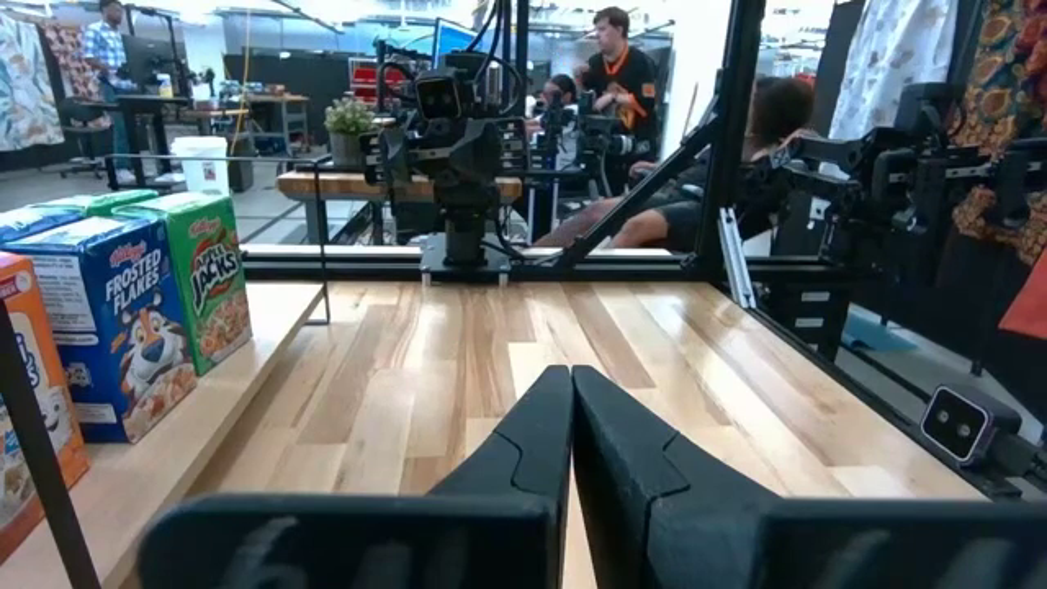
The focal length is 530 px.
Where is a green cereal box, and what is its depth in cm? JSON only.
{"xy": [198, 215], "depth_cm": 37.6}
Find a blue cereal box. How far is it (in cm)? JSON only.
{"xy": [100, 256], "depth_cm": 28.3}
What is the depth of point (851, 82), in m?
3.096
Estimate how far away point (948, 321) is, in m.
2.741
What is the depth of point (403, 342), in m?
0.567
